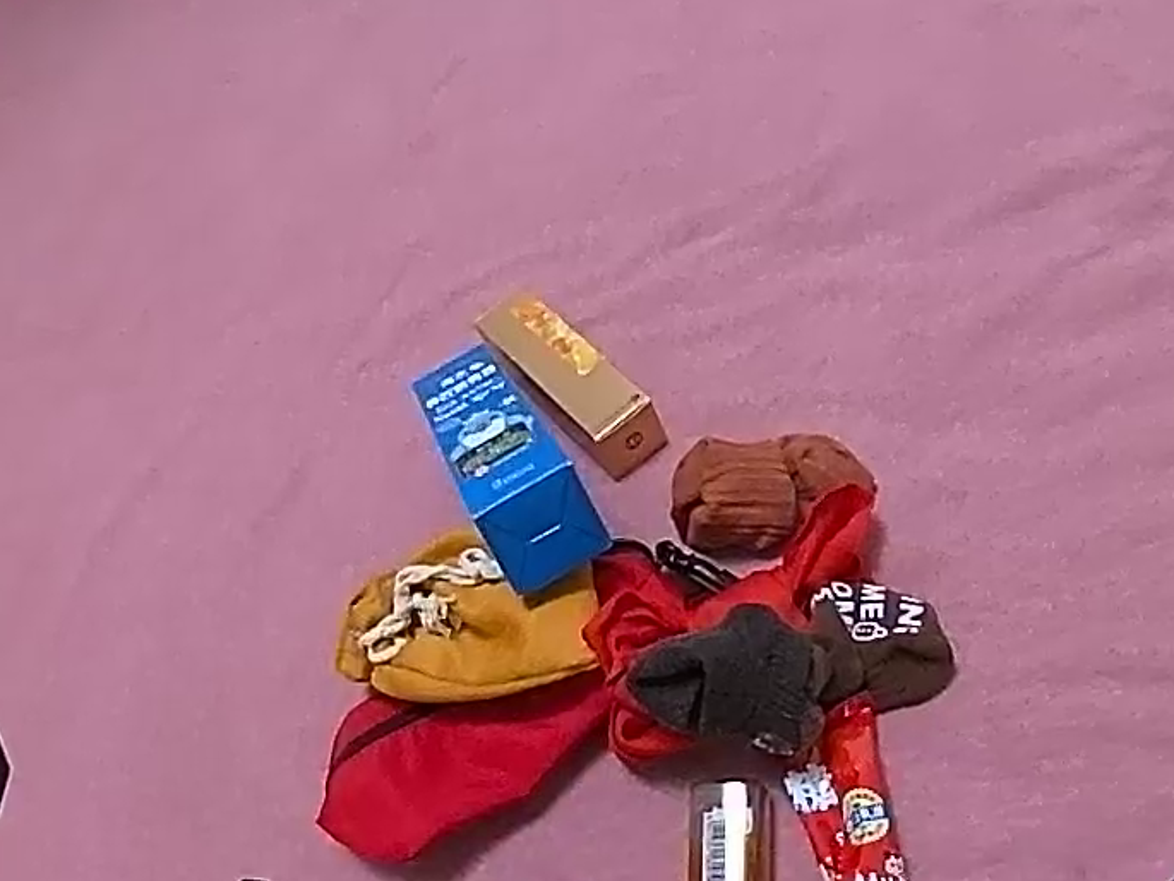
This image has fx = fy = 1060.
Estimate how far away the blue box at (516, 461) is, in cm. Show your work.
True span ≈ 4.4 cm
Opposite edges: (462, 496), (553, 439)
Apparent span = √((553 − 462)² + (496 − 439)²) = 107 px
Distance = focal length × true span / apparent span = 1060 × 4.4 / 107 = 43.6 cm
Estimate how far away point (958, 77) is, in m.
0.616
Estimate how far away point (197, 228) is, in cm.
72.2
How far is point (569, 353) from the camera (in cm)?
52.7
